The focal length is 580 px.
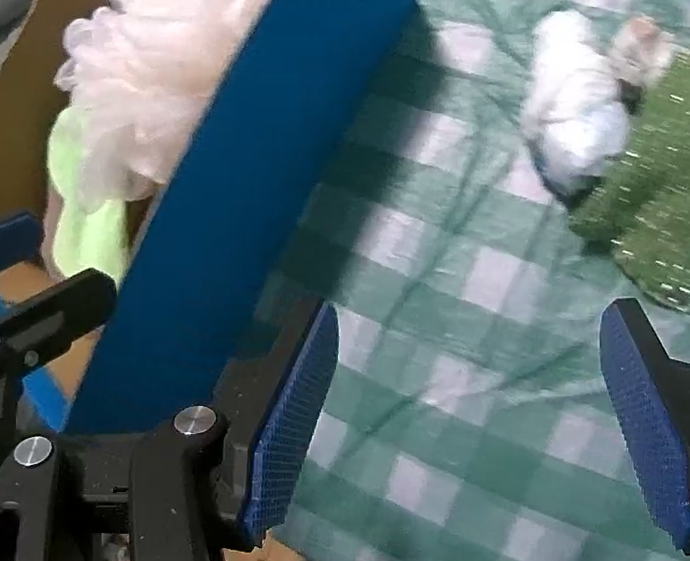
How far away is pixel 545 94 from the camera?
0.796ft

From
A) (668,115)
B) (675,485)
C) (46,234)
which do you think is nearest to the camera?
(675,485)

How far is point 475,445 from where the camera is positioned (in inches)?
11.14

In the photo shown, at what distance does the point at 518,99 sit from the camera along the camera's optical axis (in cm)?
29.3

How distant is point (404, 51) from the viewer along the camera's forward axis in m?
0.329

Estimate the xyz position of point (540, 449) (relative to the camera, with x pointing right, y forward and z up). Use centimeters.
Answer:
(9.2, 26.8, -8.7)

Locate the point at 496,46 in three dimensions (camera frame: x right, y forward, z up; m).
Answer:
(0.084, 0.303, 0.133)

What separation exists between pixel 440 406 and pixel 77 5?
0.369 meters

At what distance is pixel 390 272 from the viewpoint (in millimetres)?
315

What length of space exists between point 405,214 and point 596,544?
0.667ft

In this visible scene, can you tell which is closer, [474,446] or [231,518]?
[231,518]

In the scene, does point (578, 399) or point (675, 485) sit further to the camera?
point (578, 399)

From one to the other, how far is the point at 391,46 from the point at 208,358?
21.7 centimetres

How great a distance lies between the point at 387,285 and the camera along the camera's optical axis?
31.5 cm

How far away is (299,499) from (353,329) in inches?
4.22

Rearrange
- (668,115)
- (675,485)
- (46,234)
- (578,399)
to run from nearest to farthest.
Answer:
(675,485) < (668,115) < (578,399) < (46,234)

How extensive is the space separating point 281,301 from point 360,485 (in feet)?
0.379

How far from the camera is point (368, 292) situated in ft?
1.047

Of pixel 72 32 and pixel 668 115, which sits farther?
pixel 72 32

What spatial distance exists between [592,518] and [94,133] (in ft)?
1.017

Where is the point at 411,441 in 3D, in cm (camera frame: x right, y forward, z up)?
(3.2, 29.8, -8.6)

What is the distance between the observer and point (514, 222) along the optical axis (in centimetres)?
28.7

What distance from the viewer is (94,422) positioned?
27.6cm
